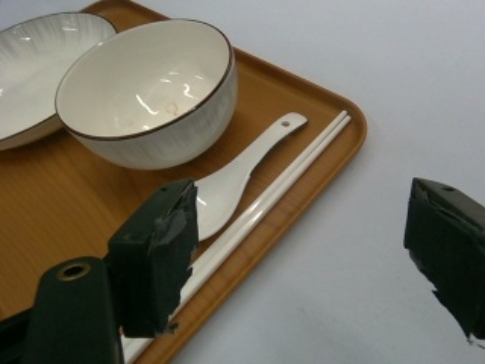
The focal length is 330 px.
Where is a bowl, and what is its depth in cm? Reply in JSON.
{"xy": [146, 97], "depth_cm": 25.5}
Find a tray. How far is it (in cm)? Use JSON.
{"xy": [46, 199], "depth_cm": 24.7}
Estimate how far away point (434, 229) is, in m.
0.08
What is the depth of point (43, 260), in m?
0.22
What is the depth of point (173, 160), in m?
0.20
